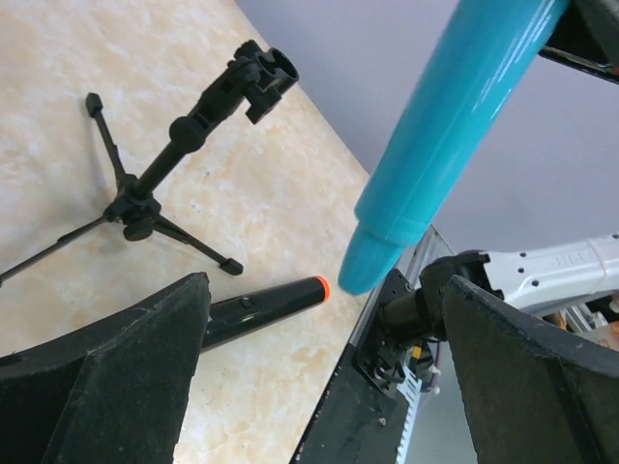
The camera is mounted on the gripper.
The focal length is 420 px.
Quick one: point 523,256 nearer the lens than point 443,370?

yep

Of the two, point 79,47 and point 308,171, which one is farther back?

point 308,171

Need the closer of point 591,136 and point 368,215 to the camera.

point 368,215

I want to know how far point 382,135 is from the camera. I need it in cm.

76.1

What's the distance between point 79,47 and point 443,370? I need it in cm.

60.1

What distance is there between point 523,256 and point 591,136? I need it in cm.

31.4

